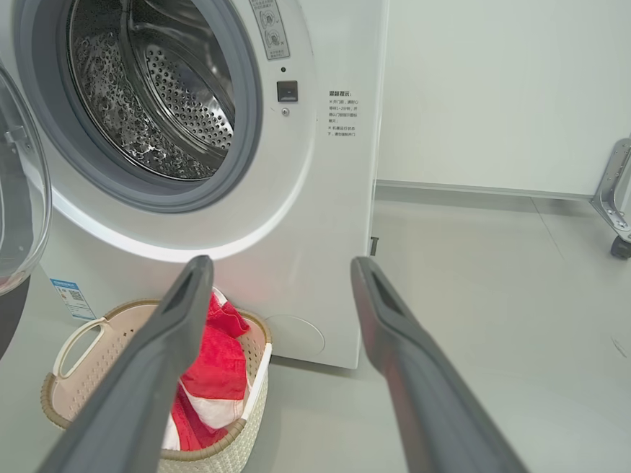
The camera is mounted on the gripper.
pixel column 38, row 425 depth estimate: 479 mm.
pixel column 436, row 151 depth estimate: 942 mm.
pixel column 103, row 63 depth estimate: 574 mm.
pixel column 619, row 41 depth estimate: 760 mm.
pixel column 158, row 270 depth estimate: 493 mm.
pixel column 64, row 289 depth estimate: 568 mm.
